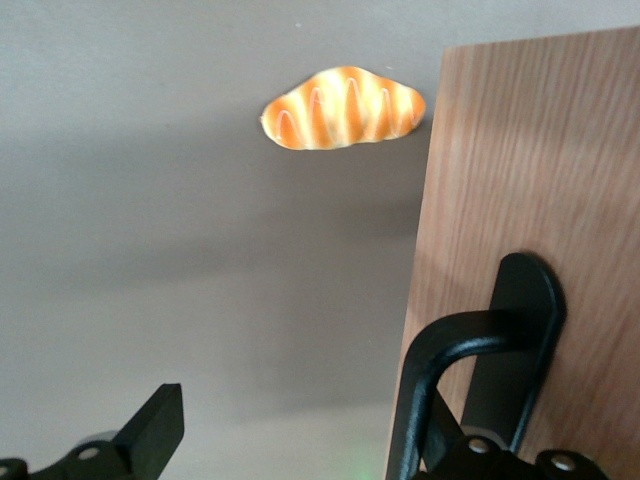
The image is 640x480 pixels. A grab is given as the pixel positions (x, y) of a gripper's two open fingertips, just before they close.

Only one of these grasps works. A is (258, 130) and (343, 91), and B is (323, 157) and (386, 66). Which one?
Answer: B

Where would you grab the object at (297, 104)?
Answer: [[343, 52], [344, 156]]

